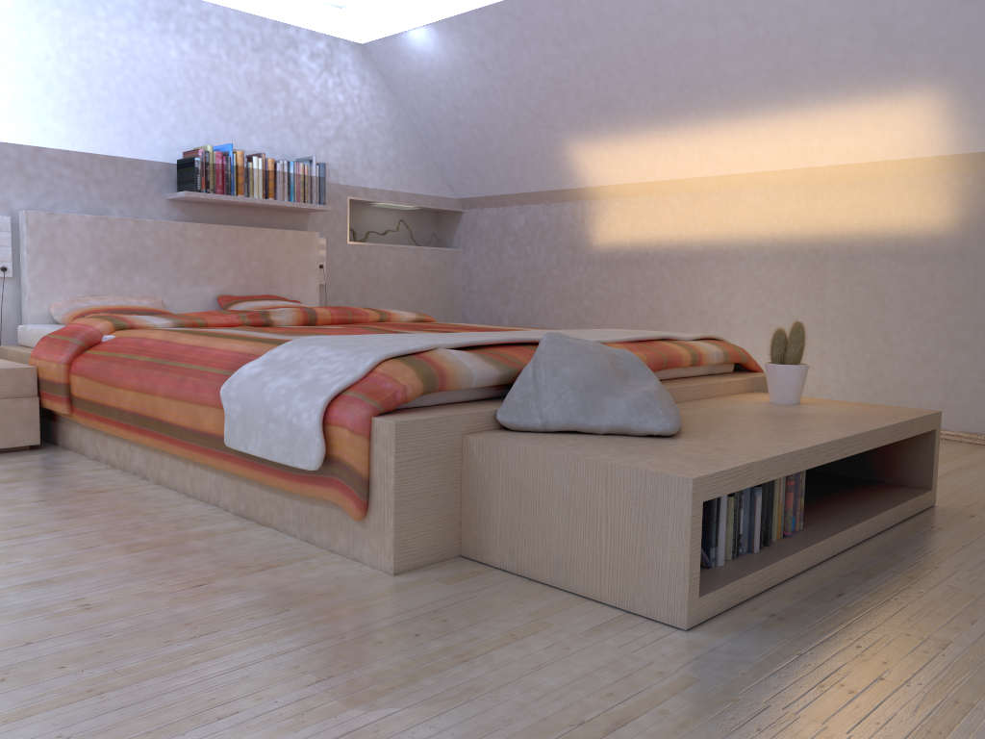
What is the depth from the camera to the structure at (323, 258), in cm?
532.0
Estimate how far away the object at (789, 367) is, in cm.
284.0
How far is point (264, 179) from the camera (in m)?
4.80
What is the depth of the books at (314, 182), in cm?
508.8
